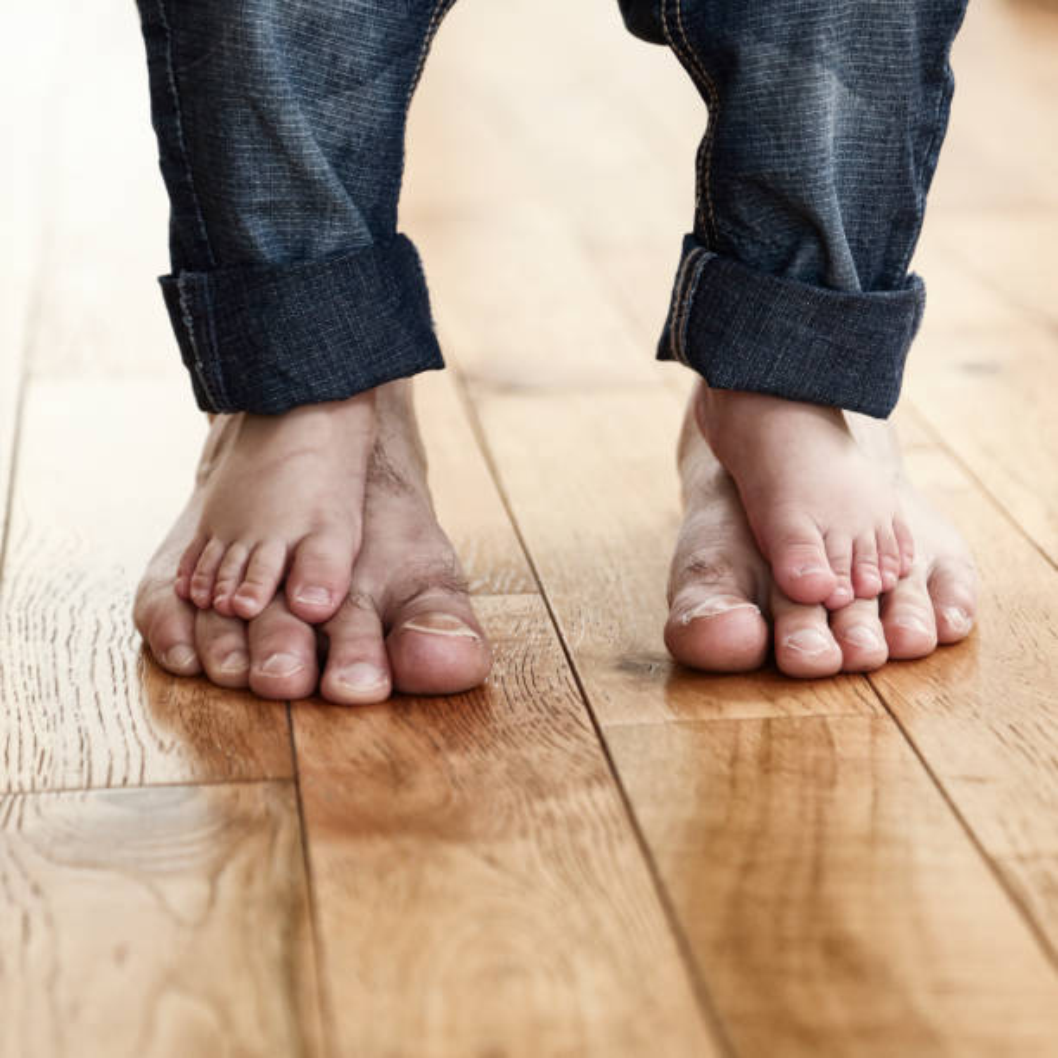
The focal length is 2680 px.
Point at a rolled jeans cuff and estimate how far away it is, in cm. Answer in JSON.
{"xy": [301, 329], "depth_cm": 87.7}
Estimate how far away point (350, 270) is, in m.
0.88
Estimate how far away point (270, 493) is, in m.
0.90
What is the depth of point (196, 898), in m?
0.74
